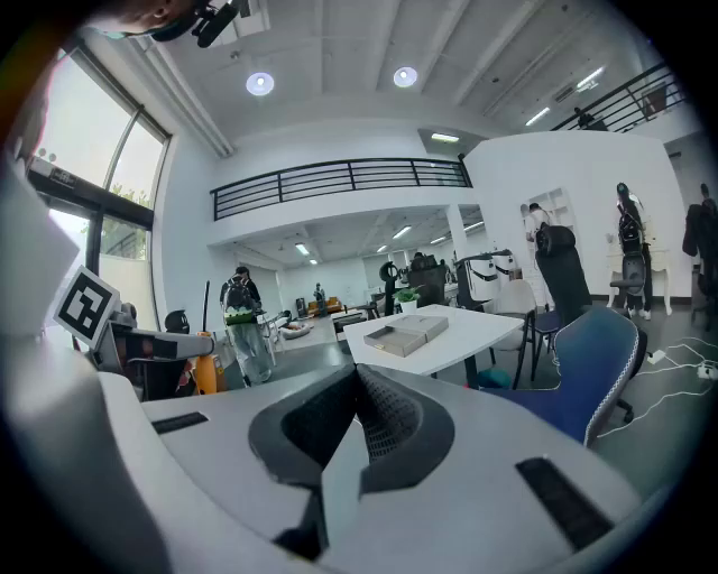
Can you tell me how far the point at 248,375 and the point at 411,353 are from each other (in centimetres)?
205.7

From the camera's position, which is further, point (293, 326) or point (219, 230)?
point (293, 326)

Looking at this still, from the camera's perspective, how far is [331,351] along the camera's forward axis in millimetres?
2740

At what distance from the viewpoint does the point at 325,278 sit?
6.673 metres

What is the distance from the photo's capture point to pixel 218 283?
2955mm

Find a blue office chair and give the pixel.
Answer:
[594, 364]

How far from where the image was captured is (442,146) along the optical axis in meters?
3.933

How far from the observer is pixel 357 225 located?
4312mm

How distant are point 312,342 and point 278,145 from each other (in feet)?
15.111

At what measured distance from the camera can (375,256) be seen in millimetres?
7064

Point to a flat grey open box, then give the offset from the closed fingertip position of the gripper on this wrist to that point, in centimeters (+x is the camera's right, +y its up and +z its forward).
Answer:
(406, 333), offset (20.6, -16.5, 59.2)

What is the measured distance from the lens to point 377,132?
3.366 metres

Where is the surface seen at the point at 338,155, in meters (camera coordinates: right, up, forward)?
(-0.485, 2.815, 3.197)

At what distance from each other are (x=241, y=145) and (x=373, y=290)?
644.5cm

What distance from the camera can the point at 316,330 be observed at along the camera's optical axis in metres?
4.832

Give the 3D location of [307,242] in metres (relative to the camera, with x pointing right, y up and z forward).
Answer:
(-1.515, 1.168, 4.716)

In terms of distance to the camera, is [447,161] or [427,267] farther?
[447,161]

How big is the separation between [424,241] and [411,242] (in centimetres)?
53.9

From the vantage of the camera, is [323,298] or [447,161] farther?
[323,298]
